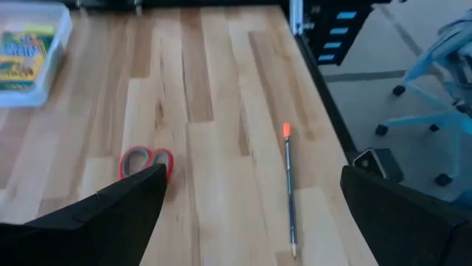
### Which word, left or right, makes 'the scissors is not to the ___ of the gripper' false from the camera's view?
Left.

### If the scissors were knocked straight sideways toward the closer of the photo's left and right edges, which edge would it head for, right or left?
Left.

